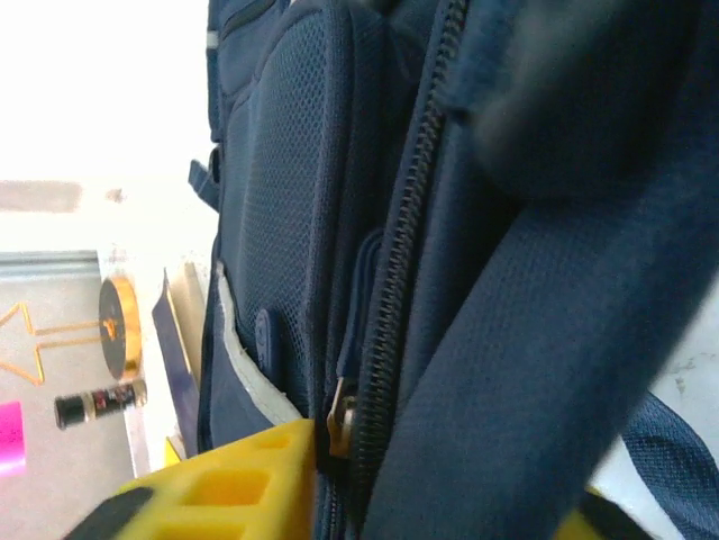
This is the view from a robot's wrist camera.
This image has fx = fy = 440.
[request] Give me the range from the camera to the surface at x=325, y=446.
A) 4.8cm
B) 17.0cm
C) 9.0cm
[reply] C) 9.0cm
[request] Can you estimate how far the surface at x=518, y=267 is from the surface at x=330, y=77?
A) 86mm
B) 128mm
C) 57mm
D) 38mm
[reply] C) 57mm
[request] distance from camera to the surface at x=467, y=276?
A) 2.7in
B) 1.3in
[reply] A) 2.7in
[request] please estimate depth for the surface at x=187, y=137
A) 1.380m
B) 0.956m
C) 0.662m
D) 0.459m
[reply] D) 0.459m
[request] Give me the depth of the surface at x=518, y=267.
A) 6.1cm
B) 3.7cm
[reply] A) 6.1cm
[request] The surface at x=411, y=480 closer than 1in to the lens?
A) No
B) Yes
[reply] A) No
